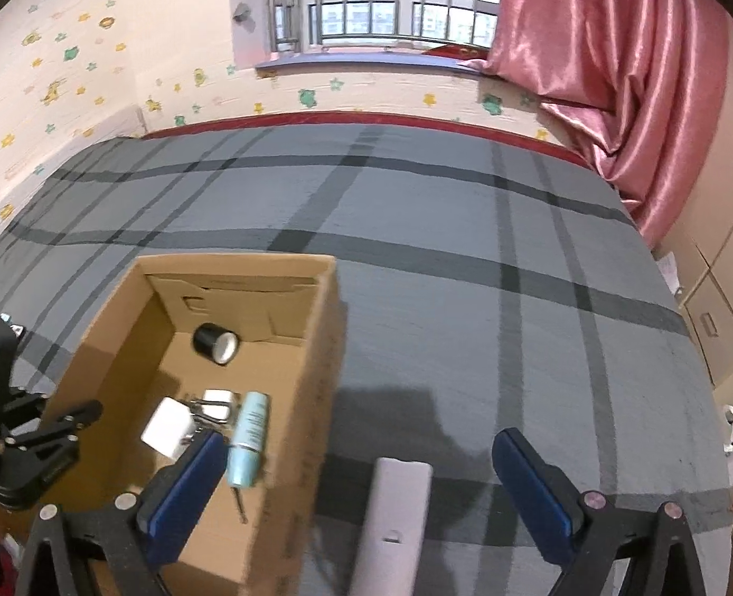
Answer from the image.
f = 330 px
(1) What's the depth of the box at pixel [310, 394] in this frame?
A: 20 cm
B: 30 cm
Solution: A
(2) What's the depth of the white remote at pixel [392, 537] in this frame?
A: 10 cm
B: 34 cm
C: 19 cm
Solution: C
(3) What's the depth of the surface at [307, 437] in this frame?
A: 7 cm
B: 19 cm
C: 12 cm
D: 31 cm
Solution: B
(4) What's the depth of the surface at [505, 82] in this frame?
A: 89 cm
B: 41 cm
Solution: A
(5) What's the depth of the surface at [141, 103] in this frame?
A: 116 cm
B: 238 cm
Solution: A
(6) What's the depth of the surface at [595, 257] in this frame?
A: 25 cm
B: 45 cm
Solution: B
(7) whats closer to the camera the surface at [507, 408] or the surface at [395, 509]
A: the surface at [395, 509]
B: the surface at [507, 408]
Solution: A
